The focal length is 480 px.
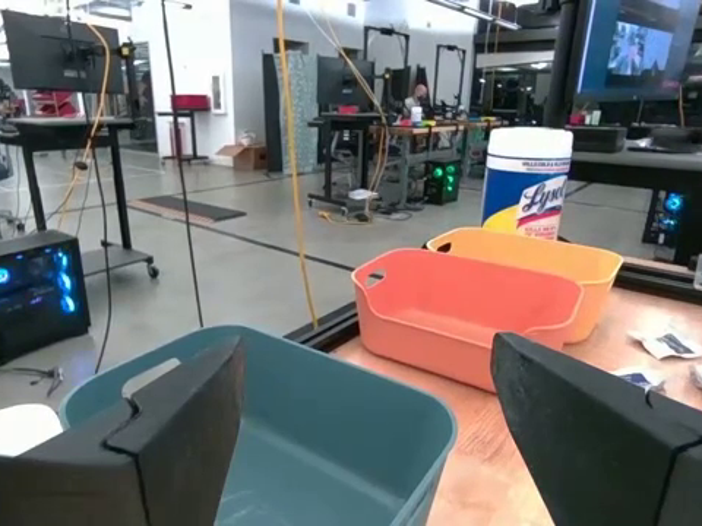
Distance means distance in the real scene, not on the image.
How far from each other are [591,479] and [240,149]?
5308 millimetres

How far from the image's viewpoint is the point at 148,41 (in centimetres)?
446.1

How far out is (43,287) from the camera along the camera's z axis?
5.885 ft

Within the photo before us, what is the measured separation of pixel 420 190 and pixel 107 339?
10.575ft

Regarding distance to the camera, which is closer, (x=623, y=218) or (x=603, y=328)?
(x=603, y=328)

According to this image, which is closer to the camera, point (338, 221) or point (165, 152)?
point (338, 221)

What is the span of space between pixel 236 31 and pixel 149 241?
2744mm

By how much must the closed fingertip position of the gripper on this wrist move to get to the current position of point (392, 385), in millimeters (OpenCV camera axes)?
(22, 55, 184)

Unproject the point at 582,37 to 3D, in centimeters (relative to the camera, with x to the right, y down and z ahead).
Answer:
(42.3, -41.4, 89.3)

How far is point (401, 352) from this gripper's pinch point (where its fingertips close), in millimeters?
358

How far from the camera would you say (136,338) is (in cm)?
192.8

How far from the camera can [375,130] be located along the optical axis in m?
4.202

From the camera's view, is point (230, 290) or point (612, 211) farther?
point (612, 211)

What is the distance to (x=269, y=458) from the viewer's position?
33.3cm

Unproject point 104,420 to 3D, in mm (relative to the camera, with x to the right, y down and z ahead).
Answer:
(-35, 22, 65)

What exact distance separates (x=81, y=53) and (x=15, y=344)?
1.290m

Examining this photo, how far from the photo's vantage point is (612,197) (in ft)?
14.949

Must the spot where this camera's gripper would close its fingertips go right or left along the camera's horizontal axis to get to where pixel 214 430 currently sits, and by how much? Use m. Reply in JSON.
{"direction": "left", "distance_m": 0.027}

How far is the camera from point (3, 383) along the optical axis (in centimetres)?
161.3

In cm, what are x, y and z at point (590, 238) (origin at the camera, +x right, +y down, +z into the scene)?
(164.0, -16.5, 335.6)

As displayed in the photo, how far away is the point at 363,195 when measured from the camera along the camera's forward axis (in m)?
3.777

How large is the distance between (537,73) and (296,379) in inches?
203.08

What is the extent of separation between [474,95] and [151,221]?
137.21 inches

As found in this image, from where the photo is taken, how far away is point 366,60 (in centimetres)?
427.1

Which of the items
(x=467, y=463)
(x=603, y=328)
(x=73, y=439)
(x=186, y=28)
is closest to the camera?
(x=73, y=439)

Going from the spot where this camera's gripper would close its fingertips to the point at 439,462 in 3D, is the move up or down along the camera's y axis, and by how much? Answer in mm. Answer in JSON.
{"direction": "down", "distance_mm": 76}

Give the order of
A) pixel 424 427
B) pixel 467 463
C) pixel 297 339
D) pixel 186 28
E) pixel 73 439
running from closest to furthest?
pixel 73 439
pixel 424 427
pixel 467 463
pixel 297 339
pixel 186 28
